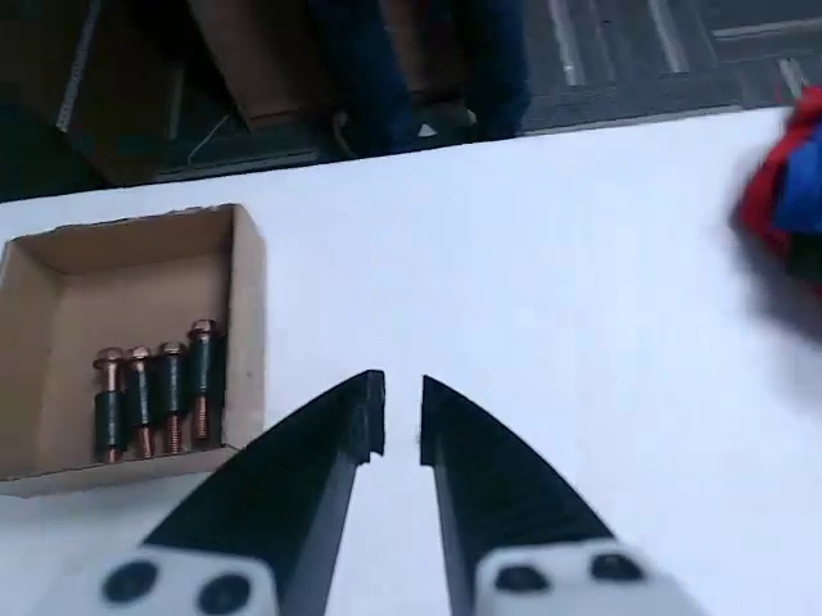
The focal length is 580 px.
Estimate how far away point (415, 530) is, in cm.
32.4
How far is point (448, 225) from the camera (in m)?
0.406
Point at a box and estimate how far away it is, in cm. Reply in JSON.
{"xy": [86, 289], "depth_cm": 40.6}
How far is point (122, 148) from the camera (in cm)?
127.0
